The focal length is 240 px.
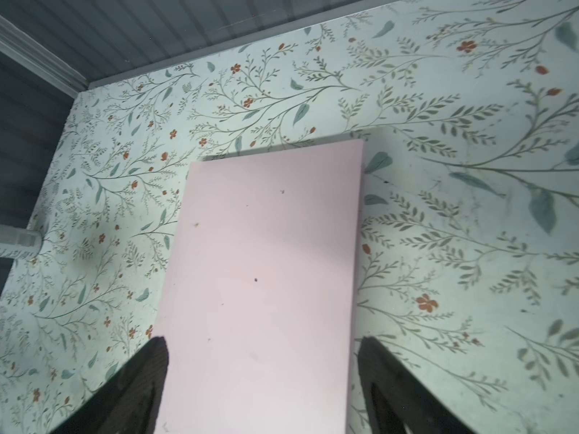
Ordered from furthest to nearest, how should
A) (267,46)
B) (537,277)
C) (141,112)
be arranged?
(141,112) → (267,46) → (537,277)

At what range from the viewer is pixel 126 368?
0.231 ft

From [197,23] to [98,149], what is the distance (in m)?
0.31

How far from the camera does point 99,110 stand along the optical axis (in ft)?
1.66

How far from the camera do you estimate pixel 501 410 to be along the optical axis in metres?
0.20

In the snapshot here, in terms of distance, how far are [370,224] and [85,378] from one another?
43.8 cm

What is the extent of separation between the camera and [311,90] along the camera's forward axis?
323 millimetres

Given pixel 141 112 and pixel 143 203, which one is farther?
pixel 141 112

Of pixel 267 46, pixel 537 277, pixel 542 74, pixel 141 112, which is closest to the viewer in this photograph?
pixel 537 277

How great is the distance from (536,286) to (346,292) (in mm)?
137

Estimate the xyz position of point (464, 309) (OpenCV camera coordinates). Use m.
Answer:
(0.140, 0.070, 0.216)

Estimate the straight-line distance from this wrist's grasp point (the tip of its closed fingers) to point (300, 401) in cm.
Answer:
15.2

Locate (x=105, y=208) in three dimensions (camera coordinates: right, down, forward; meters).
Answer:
(-0.337, -0.015, 0.412)

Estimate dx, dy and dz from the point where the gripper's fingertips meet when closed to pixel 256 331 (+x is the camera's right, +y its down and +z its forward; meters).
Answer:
(-0.022, 0.055, 0.141)

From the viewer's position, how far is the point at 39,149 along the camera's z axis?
53.8 cm

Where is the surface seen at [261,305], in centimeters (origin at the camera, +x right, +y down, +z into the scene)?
(-2.9, 8.2, 24.1)

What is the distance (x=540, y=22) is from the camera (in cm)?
25.3

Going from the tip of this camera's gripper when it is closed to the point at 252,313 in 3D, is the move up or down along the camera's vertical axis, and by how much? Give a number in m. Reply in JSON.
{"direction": "down", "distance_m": 0.041}

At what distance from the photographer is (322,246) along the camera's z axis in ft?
0.77

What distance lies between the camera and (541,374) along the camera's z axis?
0.19m

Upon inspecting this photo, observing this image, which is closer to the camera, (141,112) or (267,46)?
(267,46)

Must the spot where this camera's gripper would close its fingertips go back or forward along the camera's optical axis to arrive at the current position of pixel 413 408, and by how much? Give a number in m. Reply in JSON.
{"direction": "back", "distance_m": 0.026}

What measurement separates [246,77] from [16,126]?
0.58 m

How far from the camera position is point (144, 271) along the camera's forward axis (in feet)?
1.12

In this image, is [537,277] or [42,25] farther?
[42,25]

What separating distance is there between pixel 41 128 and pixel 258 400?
2.483 ft

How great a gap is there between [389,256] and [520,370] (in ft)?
0.36
